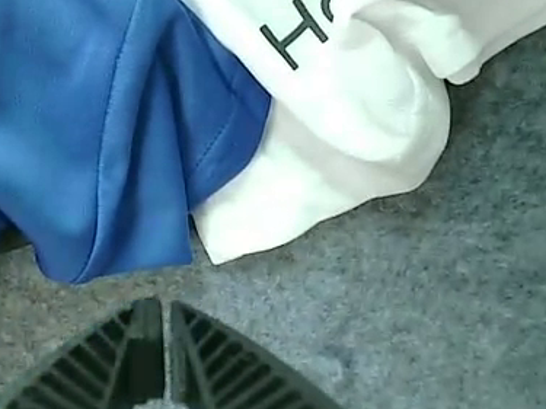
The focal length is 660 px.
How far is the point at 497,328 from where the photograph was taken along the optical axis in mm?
250

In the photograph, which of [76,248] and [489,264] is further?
[489,264]

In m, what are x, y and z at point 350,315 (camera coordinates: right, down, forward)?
(0.029, 0.041, 0.251)

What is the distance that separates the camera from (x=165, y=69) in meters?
0.20

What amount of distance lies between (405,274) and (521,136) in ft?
0.20

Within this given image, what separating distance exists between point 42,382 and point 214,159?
130 millimetres

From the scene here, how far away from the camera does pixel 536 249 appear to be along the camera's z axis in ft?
0.81

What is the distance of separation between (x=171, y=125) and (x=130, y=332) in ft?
0.34

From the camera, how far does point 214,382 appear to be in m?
0.10

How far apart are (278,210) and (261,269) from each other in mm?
26

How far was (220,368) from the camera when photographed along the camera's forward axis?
0.351 ft

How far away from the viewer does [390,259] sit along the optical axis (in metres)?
0.25

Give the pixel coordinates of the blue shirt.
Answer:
(0, 105)

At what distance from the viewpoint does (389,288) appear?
24.9 cm

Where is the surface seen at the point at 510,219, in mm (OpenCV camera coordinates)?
(83, 5, 245)

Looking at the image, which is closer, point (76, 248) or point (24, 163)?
point (24, 163)

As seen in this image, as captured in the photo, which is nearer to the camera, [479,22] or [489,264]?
[479,22]

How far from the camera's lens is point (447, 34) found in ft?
0.68
